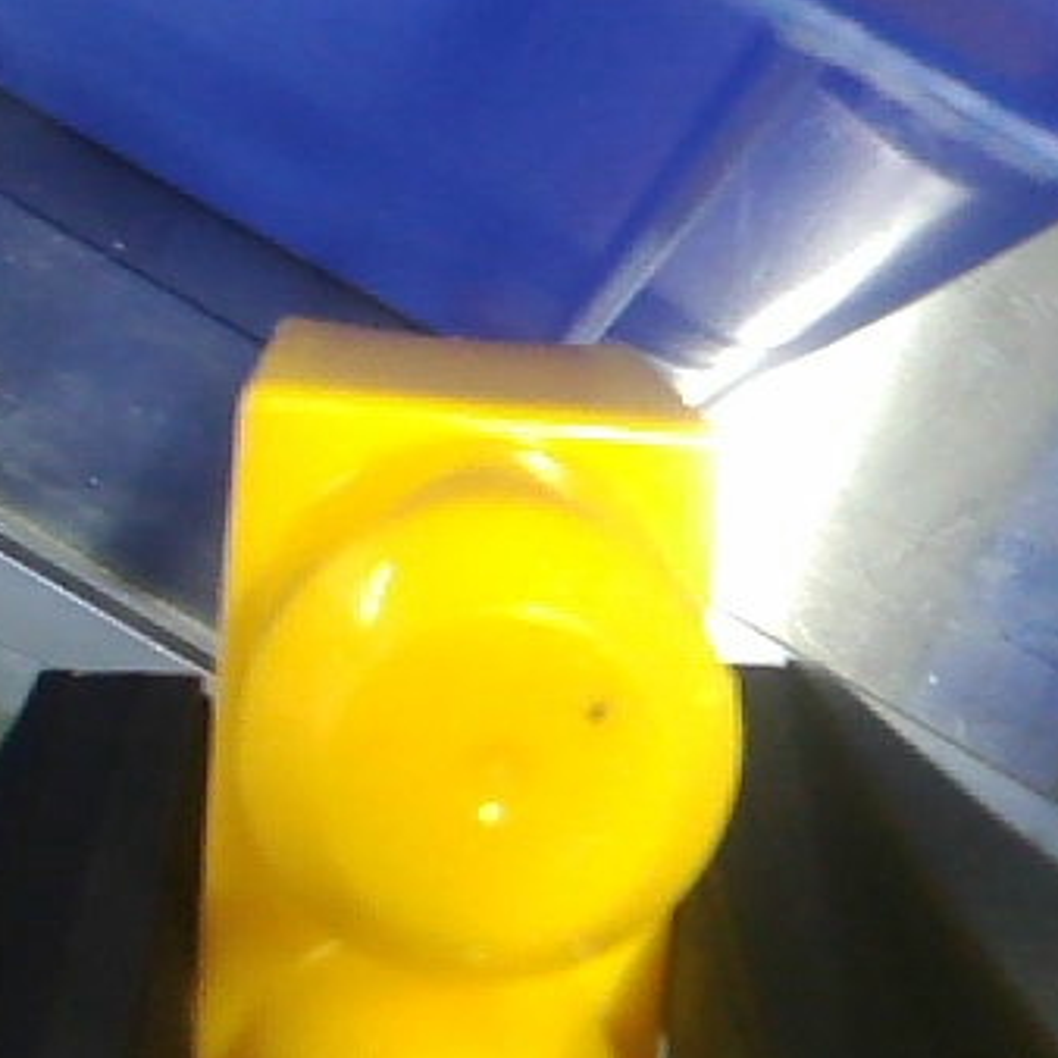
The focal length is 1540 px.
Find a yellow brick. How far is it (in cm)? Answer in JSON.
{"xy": [477, 737], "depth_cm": 8.1}
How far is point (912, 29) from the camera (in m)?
0.073
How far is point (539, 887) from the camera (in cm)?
8.2
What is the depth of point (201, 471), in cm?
20.8
